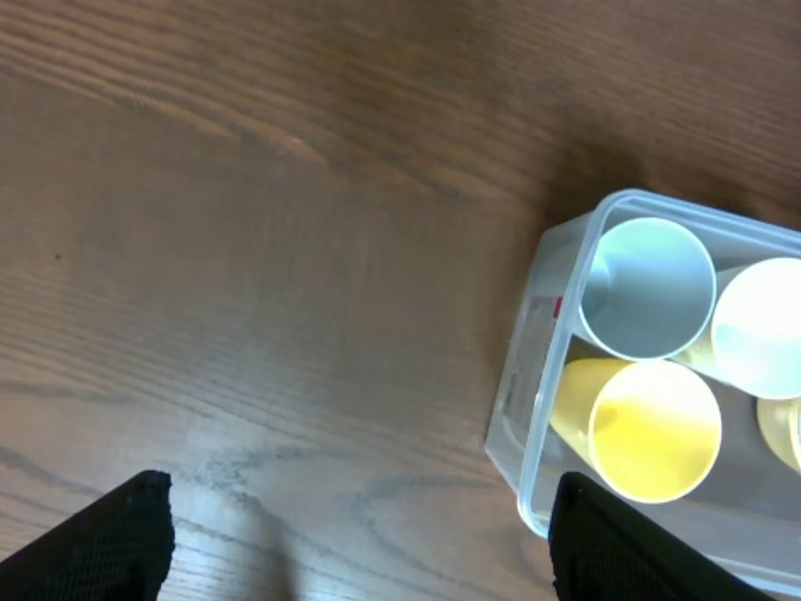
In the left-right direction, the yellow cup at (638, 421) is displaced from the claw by 6.6 inches right.
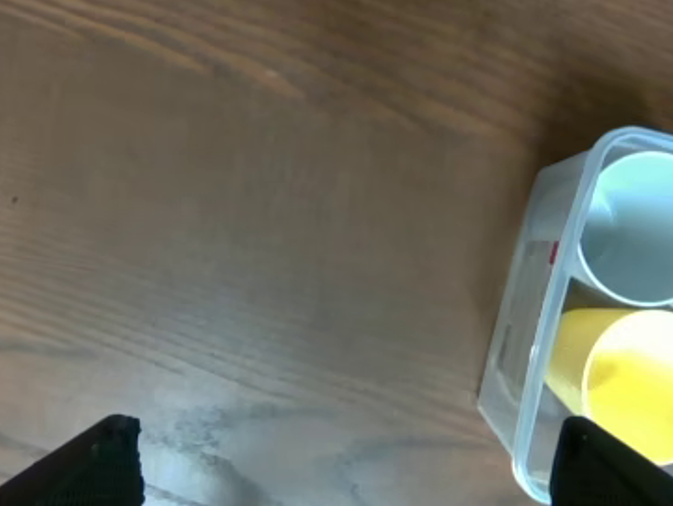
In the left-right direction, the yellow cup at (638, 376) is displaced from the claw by 6.5 inches right.
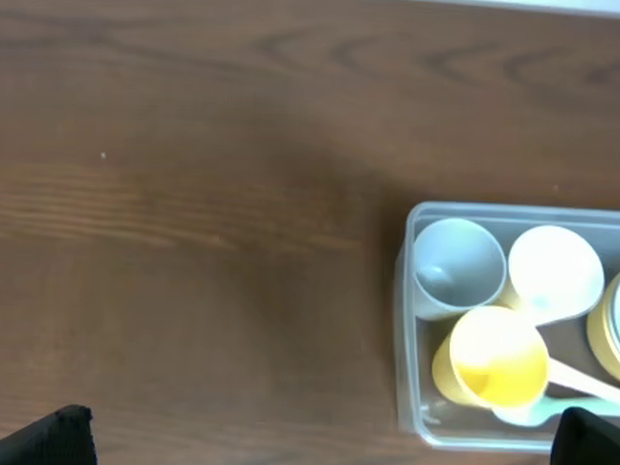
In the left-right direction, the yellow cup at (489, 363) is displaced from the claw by 5.5 inches right.
